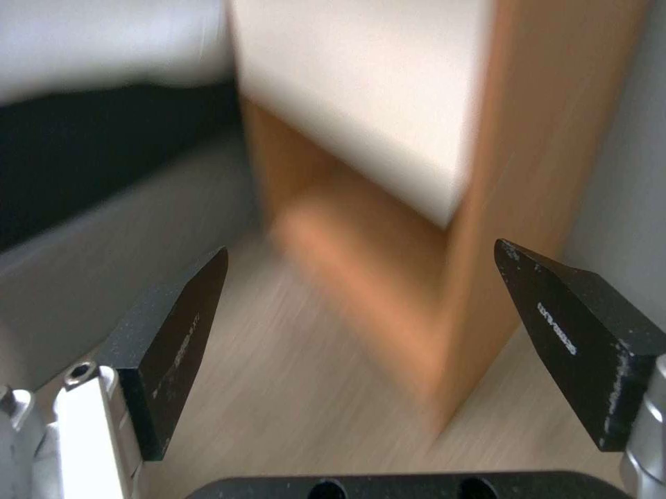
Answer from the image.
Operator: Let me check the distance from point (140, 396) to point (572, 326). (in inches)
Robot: 4
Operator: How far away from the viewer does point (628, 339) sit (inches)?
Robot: 3
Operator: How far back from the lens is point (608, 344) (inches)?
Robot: 3
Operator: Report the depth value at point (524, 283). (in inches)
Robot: 4
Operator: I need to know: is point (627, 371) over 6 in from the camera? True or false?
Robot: false
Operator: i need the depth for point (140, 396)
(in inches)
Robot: 3
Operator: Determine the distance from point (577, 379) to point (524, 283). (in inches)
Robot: 1
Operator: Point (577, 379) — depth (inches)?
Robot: 3
